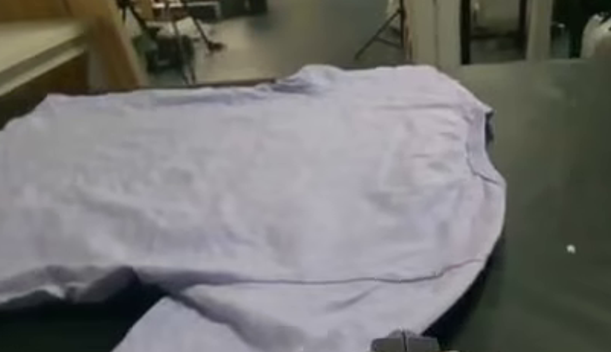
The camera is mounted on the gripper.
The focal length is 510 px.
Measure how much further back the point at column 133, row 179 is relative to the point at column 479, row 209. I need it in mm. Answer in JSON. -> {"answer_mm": 138}
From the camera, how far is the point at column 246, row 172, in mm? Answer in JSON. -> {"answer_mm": 458}
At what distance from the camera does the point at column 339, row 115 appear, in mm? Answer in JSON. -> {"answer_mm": 543}
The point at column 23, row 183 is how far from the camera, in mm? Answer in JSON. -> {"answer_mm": 519}
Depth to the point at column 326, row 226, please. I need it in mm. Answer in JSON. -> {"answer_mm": 364}
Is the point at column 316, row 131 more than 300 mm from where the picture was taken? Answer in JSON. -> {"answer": true}
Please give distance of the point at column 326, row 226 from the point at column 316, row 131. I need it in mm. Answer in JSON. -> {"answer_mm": 172}
